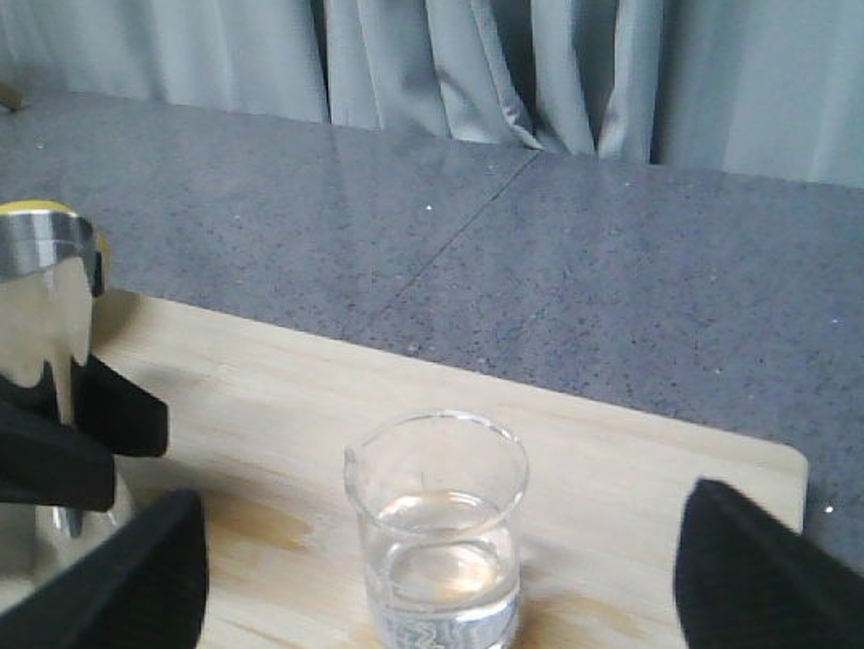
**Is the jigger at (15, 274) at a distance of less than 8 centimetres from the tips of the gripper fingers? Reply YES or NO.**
NO.

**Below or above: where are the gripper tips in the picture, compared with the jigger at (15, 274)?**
Below.

